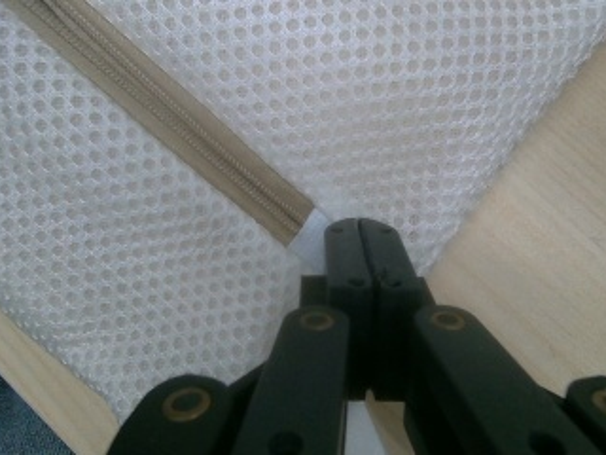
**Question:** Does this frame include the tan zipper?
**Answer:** Yes

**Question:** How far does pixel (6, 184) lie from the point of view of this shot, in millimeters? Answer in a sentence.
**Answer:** The camera sees pixel (6, 184) at a depth of 111 mm.

